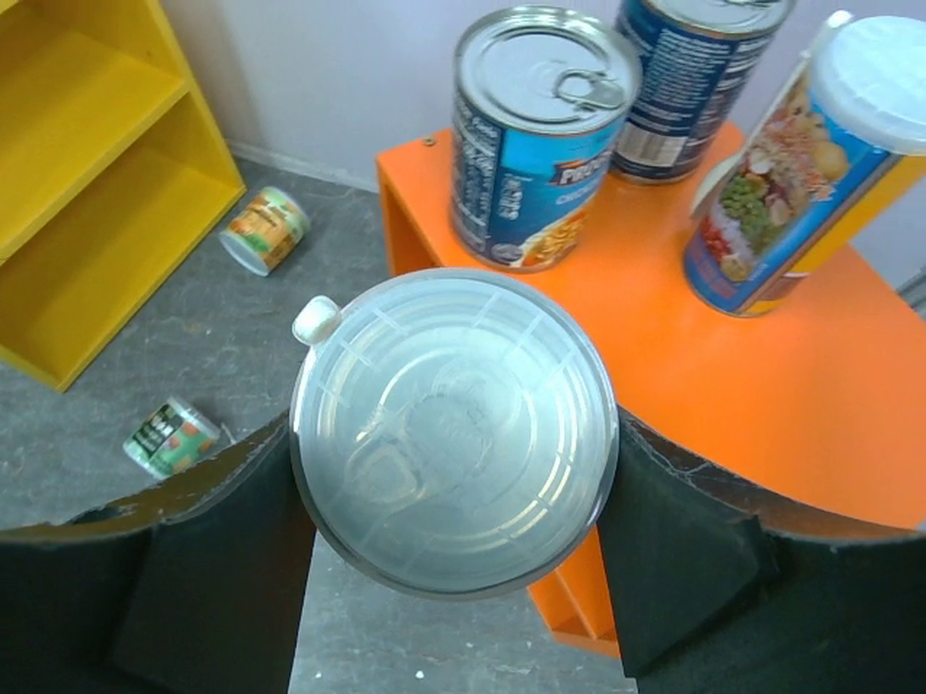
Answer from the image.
From the camera's view, does putting your hand on the right side of the short pale-lidded can near (453, 430) and pushing move the short pale-lidded can near (453, 430) toward the slim white-lidded can near (795, 174)? -> no
With image x growing to the right, if the target is the slim white-lidded can near (795, 174) and the gripper is at the short pale-lidded can near (453, 430), is the error (target x minus gripper x) negative or positive? -> positive
